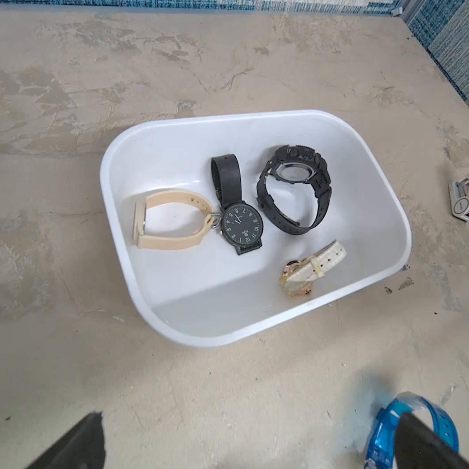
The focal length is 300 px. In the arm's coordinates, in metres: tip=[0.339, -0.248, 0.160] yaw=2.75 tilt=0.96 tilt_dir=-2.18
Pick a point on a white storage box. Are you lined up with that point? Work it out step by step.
White storage box: at (208, 295)
Going straight down, the gripper lands at: (193, 418)
Gap right in the picture ≈ 0.004 m
Gap up in the picture ≈ 0.088 m
Picture right, in the arm's axes = (cos(yaw), sin(yaw)) = (cos(2.75), sin(2.75)) = (-0.924, 0.382)
Picture up, in the arm's axes = (-sin(yaw), cos(yaw)) = (-0.382, -0.924)
Move = gap right × picture right + gap up × picture up = 0.004 × (-0.924, 0.382) + 0.088 × (-0.382, -0.924) = (-0.037, -0.080) m
Target = tip + move = (0.339, -0.248) + (-0.037, -0.080) = (0.302, -0.328) m
Length of the move = √((-0.037)² + (-0.080)²) = 0.088 m
Lined up (within 0.02 m)? 0.088 ≥ 0.02, so no
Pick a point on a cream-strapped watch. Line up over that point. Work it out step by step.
Cream-strapped watch: at (175, 195)
Going straight down, the gripper lands at: (193, 418)
Gap right in the picture ≈ -0.032 m
Gap up in the picture ≈ 0.165 m
Picture right, in the arm's axes = (cos(yaw), sin(yaw)) = (cos(2.75), sin(2.75)) = (-0.924, 0.382)
Picture up, in the arm's axes = (-sin(yaw), cos(yaw)) = (-0.382, -0.924)
Move = gap right × picture right + gap up × picture up = -0.032 × (-0.924, 0.382) + 0.165 × (-0.382, -0.924) = (-0.033, -0.165) m
Target = tip + move = (0.339, -0.248) + (-0.033, -0.165) = (0.306, -0.413) m
Length of the move = √((-0.033)² + (-0.165)²) = 0.168 m
Lined up to begin with (within 0.02 m)? 0.168 ≥ 0.02, so no
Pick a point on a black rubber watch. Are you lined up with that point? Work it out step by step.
Black rubber watch: at (296, 164)
Going straight down, the gripper lands at: (193, 418)
Gap right in the picture ≈ 0.076 m
Gap up in the picture ≈ 0.207 m
Picture right, in the arm's axes = (cos(yaw), sin(yaw)) = (cos(2.75), sin(2.75)) = (-0.924, 0.382)
Picture up, in the arm's axes = (-sin(yaw), cos(yaw)) = (-0.382, -0.924)
Move = gap right × picture right + gap up × picture up = 0.076 × (-0.924, 0.382) + 0.207 × (-0.382, -0.924) = (-0.149, -0.162) m
Target = tip + move = (0.339, -0.248) + (-0.149, -0.162) = (0.190, -0.410) m
Length of the move = √((-0.149)² + (-0.162)²) = 0.220 m
Lined up (within 0.02 m)? 0.220 ≥ 0.02, so no
